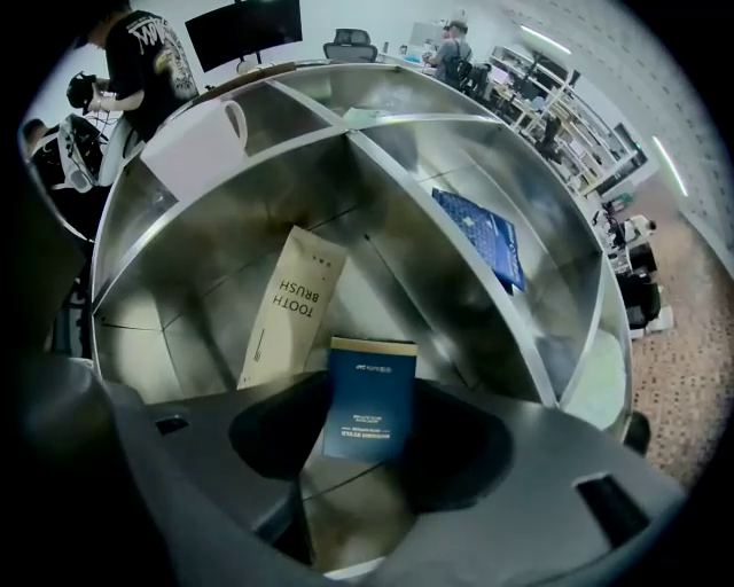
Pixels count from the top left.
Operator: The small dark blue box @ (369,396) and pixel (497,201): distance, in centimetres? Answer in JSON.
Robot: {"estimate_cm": 26.8}
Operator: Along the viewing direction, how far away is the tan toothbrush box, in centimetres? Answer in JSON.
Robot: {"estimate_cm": 11.0}
